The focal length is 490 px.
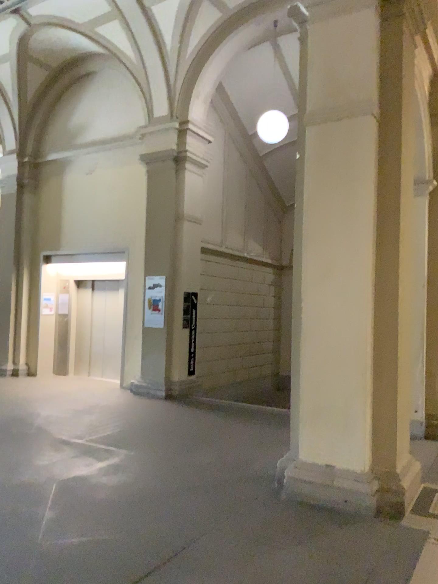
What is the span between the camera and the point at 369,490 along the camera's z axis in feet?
12.3

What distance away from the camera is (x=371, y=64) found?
13.0ft

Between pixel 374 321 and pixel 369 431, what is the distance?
87cm

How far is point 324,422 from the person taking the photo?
396 centimetres

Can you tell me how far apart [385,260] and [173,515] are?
2.55 m

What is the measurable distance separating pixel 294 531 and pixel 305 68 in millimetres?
3788

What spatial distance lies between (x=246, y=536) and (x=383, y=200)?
8.90ft

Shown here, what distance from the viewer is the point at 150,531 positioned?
326cm

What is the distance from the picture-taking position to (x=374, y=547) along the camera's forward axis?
3.14m

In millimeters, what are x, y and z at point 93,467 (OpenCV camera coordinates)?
(-1165, 1634, 4480)

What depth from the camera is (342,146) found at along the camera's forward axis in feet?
13.1

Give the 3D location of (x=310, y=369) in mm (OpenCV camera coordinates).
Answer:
(757, 664, 4074)

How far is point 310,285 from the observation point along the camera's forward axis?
4.09 meters

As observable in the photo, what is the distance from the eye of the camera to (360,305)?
3848mm

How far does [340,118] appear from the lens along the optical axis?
401 centimetres

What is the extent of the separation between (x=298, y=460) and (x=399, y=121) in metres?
3.01

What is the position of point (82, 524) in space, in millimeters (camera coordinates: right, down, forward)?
(-941, 1600, 3318)
